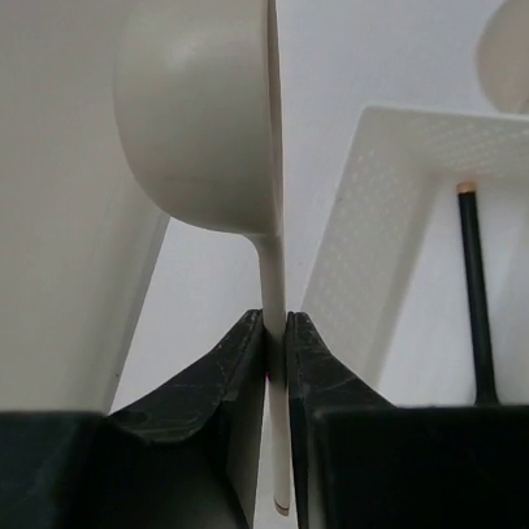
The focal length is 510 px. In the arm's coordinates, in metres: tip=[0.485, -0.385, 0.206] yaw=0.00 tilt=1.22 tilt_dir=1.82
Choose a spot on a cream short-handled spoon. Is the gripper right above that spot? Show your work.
Cream short-handled spoon: pixel (195, 81)
Where the gripper would land: (453, 359)
Error right in the image ≈ 0.038 m (measured in the arm's xy plane; from this camera angle, the point appears left of the landing spot)
Error up in the image ≈ 0.025 m
Image right, in the arm's axes = (cos(yaw), sin(yaw)) = (cos(0.00), sin(0.00)) = (1.000, 0.000)
Image up, in the arm's axes = (-sin(yaw), cos(yaw)) = (0.000, 1.000)
Move = error right × image right + error up × image up = 0.038 × (1.000, 0.000) + 0.025 × (0.000, 1.000) = (0.038, 0.025) m
Goal = tip + move = (0.485, -0.385) + (0.038, 0.025) = (0.523, -0.360) m
Distance to move = √(0.038² + 0.025²) = 0.045 m
Lined up (within 0.02 m)? 0.045 ≥ 0.02, so no
